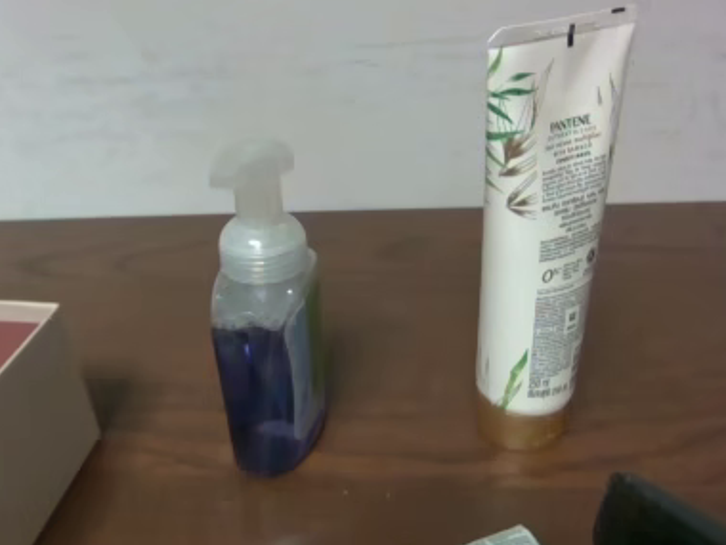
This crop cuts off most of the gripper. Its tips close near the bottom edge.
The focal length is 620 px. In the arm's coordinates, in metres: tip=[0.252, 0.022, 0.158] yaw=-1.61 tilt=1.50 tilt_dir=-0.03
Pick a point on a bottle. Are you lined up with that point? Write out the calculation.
Bottle: at (266, 285)
Going straight down, the gripper lands: below the picture
Offset right in the picture ≈ -0.018 m
Offset up in the picture ≈ 0.183 m
Picture right, in the arm's axes = (cos(yaw), sin(yaw)) = (cos(-1.61), sin(-1.61)) = (-0.039, -0.999)
Picture up, in the arm's axes = (-sin(yaw), cos(yaw)) = (0.999, -0.039)
Move = offset right * picture right + offset up * picture up = -0.018 * (-0.039, -0.999) + 0.183 * (0.999, -0.039) = (0.184, 0.011) m
Target = tip + move = (0.252, 0.022) + (0.184, 0.011) = (0.436, 0.033) m
Length of the move = sqrt(0.184^2 + 0.011^2) = 0.184 m
Lined up (within 0.02 m)? 0.184 >= 0.02, so no
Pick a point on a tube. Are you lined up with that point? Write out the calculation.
Tube: at (555, 77)
Going straight down, the gripper lands: below the picture
Offset right in the picture ≈ 0.107 m
Offset up in the picture ≈ 0.187 m
Picture right, in the arm's axes = (cos(yaw), sin(yaw)) = (cos(-1.61), sin(-1.61)) = (-0.039, -0.999)
Picture up, in the arm's axes = (-sin(yaw), cos(yaw)) = (0.999, -0.039)
Move = offset right * picture right + offset up * picture up = 0.107 * (-0.039, -0.999) + 0.187 * (0.999, -0.039) = (0.183, -0.114) m
Target = tip + move = (0.252, 0.022) + (0.183, -0.114) = (0.435, -0.092) m
Length of the move = sqrt(0.183^2 + (-0.114)^2) = 0.216 m
Lined up (within 0.02 m)? 0.216 >= 0.02, so no
